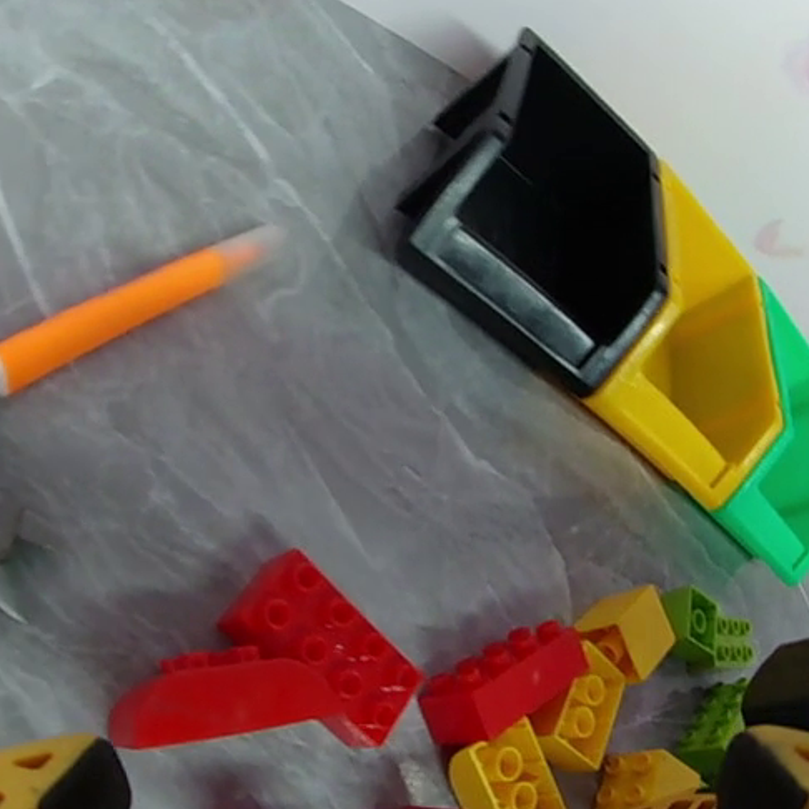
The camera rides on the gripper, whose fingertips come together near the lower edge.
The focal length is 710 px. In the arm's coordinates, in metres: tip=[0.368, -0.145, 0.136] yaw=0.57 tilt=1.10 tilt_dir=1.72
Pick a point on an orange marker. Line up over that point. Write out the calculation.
Orange marker: pixel (74, 333)
Where the gripper would land: (156, 753)
Error right in the image ≈ -0.050 m
Error up in the image ≈ 0.120 m
Image right, in the arm's axes = (cos(yaw), sin(yaw)) = (cos(0.57), sin(0.57)) = (0.842, 0.540)
Image up, in the arm's axes = (-sin(yaw), cos(yaw)) = (-0.540, 0.842)
Move = error right * image right + error up * image up = -0.050 * (0.842, 0.540) + 0.120 * (-0.540, 0.842) = (-0.107, 0.074) m
New position = tip + move = (0.368, -0.145) + (-0.107, 0.074) = (0.261, -0.071) m
Length of the move = sqrt((-0.107)^2 + 0.074^2) = 0.130 m
Lined up before the move (within 0.02 m)? 0.130 >= 0.02, so no
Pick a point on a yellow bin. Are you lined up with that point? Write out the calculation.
Yellow bin: pixel (716, 362)
Where the gripper would land: (156, 753)
Error right in the image ≈ 0.314 m
Error up in the image ≈ 0.242 m
Image right, in the arm's axes = (cos(yaw), sin(yaw)) = (cos(0.57), sin(0.57)) = (0.842, 0.540)
Image up, in the arm's axes = (-sin(yaw), cos(yaw)) = (-0.540, 0.842)
Move = error right * image right + error up * image up = 0.314 * (0.842, 0.540) + 0.242 * (-0.540, 0.842) = (0.134, 0.373) m
New position = tip + move = (0.368, -0.145) + (0.134, 0.373) = (0.502, 0.228) m
Length of the move = sqrt(0.134^2 + 0.373^2) = 0.396 m
Lined up (within 0.02 m)? 0.396 >= 0.02, so no
